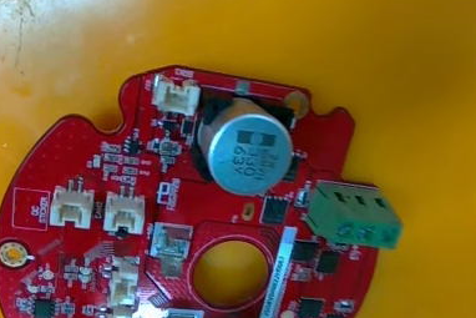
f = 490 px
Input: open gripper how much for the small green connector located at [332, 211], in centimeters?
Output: About 1.9 centimeters.
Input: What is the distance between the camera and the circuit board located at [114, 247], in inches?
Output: It's roughly 4.3 inches from the lens.
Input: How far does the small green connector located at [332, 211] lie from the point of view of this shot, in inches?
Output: Around 4.1 inches.
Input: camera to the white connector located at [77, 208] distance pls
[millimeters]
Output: 100 millimeters.
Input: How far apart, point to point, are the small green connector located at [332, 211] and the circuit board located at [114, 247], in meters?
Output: ~0.048 meters
